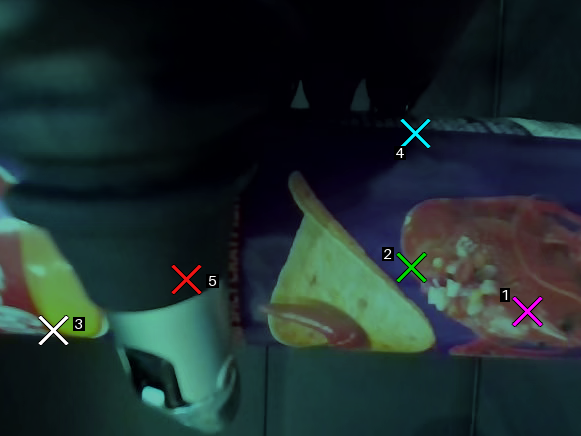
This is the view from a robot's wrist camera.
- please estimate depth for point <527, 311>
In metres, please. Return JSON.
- {"answer_m": 0.085}
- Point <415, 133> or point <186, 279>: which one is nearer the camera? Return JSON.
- {"answer": "point <186, 279>"}
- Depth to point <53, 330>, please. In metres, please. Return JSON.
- {"answer_m": 0.082}
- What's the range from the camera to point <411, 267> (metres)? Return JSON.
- {"answer_m": 0.081}
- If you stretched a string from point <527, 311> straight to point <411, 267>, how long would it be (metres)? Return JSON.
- {"answer_m": 0.034}
